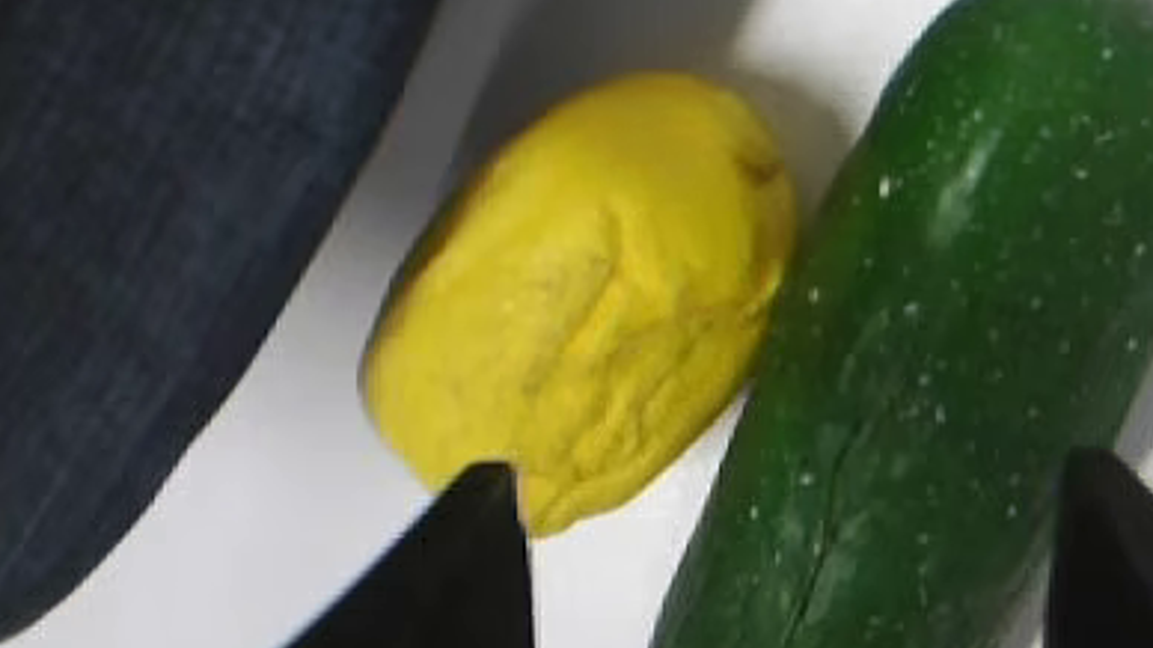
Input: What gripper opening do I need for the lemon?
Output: Around 4.6 cm.
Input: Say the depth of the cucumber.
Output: Around 17.7 cm.
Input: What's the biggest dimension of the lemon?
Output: Around 6.8 cm.
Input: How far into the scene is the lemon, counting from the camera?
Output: Around 18.5 cm.
